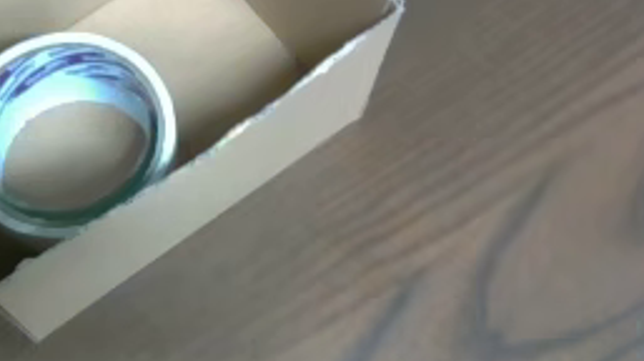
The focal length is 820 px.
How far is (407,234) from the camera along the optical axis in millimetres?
399

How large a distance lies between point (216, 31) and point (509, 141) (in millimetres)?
155

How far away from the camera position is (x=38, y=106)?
0.39 meters

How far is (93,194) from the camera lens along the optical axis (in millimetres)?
386

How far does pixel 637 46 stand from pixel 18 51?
305mm

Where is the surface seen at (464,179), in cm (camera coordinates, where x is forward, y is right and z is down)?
(41.3, 6.6, 0.0)

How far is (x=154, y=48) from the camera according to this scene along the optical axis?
420mm

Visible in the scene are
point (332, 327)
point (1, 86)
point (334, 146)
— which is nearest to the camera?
point (1, 86)

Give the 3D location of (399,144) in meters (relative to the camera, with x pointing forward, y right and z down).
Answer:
(0.416, 0.036, -0.017)

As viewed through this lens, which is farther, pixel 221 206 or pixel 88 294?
pixel 221 206

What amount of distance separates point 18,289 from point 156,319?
0.10 meters

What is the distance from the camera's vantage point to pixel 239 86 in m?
0.42

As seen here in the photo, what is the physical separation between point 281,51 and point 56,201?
0.452ft

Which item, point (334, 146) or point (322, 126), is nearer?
point (322, 126)

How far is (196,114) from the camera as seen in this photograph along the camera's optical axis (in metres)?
0.41

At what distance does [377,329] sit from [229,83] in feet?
0.47

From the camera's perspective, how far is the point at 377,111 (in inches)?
16.57

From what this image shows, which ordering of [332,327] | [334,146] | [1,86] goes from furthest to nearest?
1. [334,146]
2. [332,327]
3. [1,86]

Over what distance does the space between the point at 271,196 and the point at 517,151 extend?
12.1cm

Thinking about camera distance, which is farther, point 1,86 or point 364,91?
point 364,91

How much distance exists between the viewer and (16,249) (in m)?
0.37

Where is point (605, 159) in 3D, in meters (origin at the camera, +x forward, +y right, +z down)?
(0.426, 0.132, -0.009)

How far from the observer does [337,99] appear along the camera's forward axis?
36.7 centimetres
